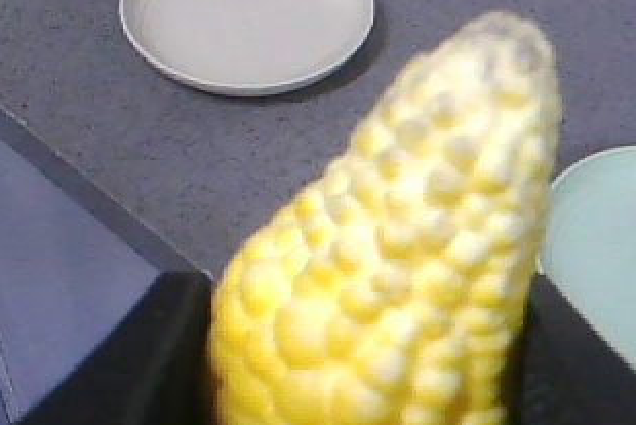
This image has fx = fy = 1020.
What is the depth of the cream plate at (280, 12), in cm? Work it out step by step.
True size ≈ 19.8 cm
Edges: (120, 12), (374, 12)
Size in the image = 374 - 120 = 254 px
Distance = focal length × true size / size in the image = 1020 × 19.8 / 254 = 79.5 cm
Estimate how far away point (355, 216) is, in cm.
10.3
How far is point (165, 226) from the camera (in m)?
0.670
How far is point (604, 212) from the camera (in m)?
0.688
